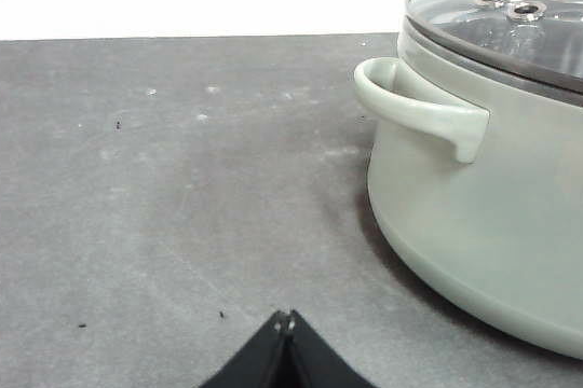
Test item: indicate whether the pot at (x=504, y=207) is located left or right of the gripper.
Going by the photo, right.
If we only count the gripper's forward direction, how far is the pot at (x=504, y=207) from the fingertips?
Around 8.8 centimeters to go.
